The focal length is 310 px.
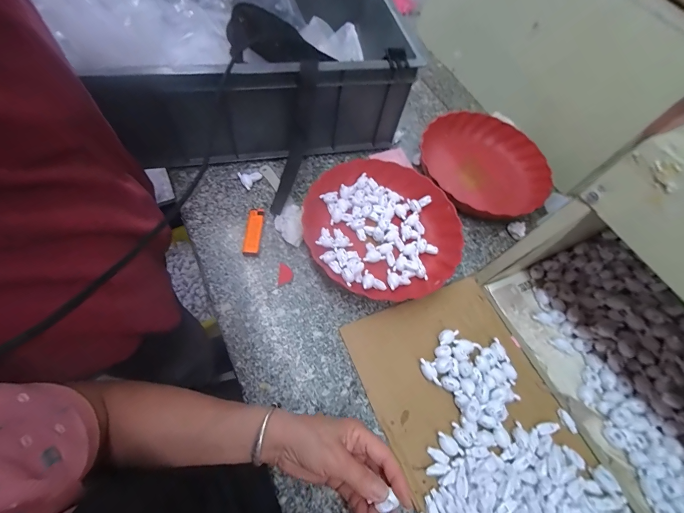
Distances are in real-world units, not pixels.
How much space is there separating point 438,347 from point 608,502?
0.258 metres

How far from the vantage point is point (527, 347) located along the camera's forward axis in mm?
449

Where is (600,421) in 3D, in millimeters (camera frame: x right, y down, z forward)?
(340, 218, 414)

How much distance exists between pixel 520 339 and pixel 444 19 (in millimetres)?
764

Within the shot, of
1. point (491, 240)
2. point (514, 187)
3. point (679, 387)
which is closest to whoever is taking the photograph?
point (679, 387)

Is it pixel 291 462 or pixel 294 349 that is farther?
pixel 294 349

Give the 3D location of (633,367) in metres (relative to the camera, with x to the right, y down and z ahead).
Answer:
(0.400, 0.153, 0.433)

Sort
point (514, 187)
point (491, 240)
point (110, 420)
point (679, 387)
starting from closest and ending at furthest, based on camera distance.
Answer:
1. point (110, 420)
2. point (679, 387)
3. point (491, 240)
4. point (514, 187)

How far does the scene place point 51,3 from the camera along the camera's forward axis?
378mm

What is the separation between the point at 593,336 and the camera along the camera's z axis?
0.449 meters

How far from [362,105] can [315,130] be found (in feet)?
0.287

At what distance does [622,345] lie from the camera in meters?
0.436

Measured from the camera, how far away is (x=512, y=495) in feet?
1.129

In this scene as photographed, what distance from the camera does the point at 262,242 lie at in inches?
19.26

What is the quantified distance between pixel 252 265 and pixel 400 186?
282 millimetres

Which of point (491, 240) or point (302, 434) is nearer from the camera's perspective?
point (302, 434)

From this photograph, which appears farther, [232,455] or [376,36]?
[376,36]

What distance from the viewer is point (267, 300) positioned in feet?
1.470

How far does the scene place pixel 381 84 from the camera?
19.02 inches

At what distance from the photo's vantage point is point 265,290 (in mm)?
454

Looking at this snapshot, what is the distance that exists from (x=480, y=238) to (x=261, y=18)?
1.690 ft

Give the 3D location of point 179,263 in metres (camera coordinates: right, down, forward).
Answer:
(-0.603, 0.025, 1.170)

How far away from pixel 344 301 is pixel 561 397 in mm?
319
